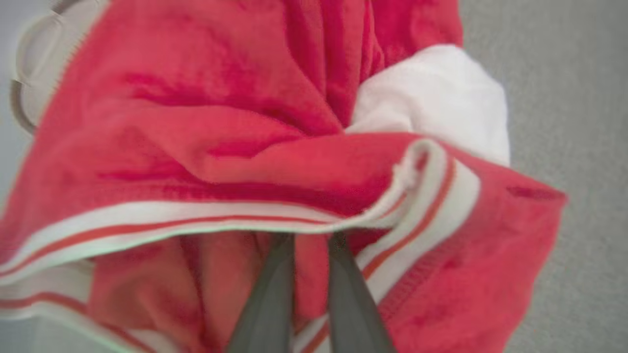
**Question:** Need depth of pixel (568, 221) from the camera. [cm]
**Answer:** 12.1 cm

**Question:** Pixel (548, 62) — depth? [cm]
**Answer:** 13.3 cm

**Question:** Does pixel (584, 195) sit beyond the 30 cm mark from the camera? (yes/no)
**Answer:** no

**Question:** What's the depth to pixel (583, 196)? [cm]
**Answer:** 12.3 cm

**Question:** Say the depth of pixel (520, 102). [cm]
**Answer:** 13.0 cm

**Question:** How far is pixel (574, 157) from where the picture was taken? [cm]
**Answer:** 12.5 cm

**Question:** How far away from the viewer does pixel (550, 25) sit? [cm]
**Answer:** 13.7 cm

